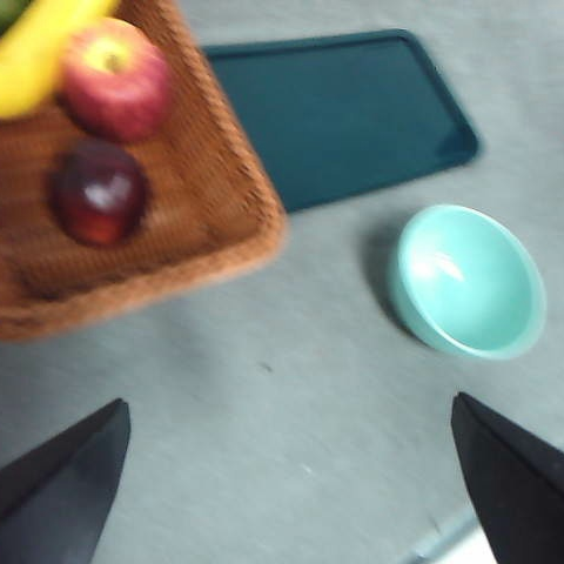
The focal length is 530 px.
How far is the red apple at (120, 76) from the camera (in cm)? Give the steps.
Actual size ≈ 7.0 cm
Edges: (90, 128), (145, 36)
Size in pixels = √((145 - 90)² + (128 - 36)²) = 107 px
Distance from the camera = focal length × actual size / size in pixels = 530 × 7.0 / 107 = 34.7 cm
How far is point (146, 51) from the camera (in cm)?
34.7
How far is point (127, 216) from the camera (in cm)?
32.1
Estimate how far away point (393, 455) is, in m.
0.383
